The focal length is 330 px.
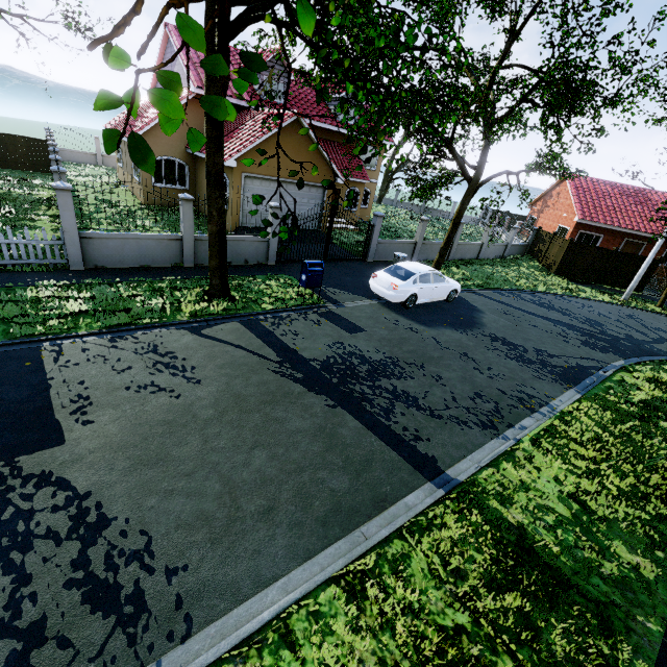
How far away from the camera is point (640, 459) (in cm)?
722

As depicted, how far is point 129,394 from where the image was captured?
249 inches

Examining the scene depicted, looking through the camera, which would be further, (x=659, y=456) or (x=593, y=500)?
(x=659, y=456)

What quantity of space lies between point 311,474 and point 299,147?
16773 millimetres

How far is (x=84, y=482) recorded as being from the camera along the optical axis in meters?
4.69

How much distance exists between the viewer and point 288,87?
4.01 metres

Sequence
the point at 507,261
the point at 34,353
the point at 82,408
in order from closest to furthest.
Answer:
the point at 82,408 → the point at 34,353 → the point at 507,261

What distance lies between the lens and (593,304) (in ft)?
62.2

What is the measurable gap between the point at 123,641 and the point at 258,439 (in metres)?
2.96

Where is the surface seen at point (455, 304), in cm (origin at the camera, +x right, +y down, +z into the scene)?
(534, -125, 1453)

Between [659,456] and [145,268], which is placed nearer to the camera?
[659,456]

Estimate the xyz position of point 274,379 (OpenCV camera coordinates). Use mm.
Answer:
(-1327, 1045, 7516)

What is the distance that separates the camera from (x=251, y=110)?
19.0 meters

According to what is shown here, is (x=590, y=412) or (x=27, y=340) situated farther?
(x=590, y=412)

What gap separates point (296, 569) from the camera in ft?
13.9

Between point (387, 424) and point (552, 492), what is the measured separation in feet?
10.3

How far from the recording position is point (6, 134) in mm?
20766

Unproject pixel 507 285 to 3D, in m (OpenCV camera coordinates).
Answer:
(10.00, -2.79, 19.22)

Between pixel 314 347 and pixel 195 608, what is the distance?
6110mm

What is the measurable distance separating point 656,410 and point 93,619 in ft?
41.8

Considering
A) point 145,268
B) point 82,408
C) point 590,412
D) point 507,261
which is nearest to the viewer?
point 82,408

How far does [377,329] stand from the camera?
10836 millimetres

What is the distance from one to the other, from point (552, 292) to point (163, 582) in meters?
22.4
